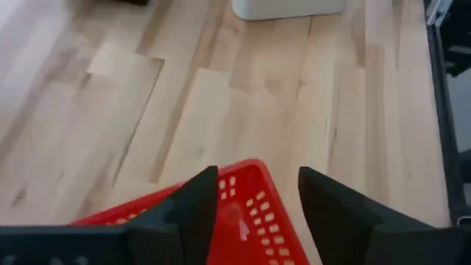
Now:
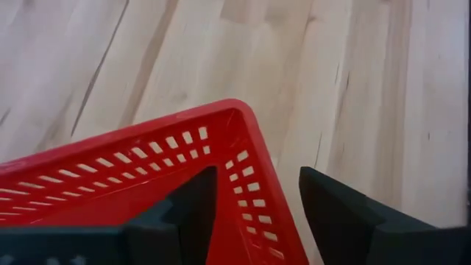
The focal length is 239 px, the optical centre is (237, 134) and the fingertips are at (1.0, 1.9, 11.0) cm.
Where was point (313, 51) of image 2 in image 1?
[305, 109]
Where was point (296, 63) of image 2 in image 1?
[292, 120]
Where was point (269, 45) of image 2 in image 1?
[269, 106]
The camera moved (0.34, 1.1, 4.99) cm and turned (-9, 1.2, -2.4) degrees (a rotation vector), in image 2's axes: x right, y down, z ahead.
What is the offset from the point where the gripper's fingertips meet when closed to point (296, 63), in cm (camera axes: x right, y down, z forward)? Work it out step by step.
Same point in image 1: (292, 120)
Lens distortion: small
Corrected for the turn = (292, 120) rotated by (9, -1.2, 2.4) degrees = (289, 84)
Parallax in y = 84 - 63 = 21 px
Pixels from centre = 84 - 134 = -50 px
Depth = (focal length * move down - pixels from centre * move ahead) / parallax = (239 * 1.1 - (-50) * 4.99) / 21 = (262.9 - (-249.5)) / 21 = 512.4 / 21 = 24.4 cm
Right of the camera = (x - centre x) * depth / focal length = (296 - 237) * 24.4 / 239 = 6.0 cm
Down from the camera = (y - centre y) * depth / focal length = (63 - 134) * 24.4 / 239 = -7.2 cm
Offset = (right, down, depth) - fingertips = (6.0, -7.2, 24.4) - (1.0, 1.9, 11.0) = (5.0, -9.1, 13.4) cm
Would the fingertips close on that exact spot? no
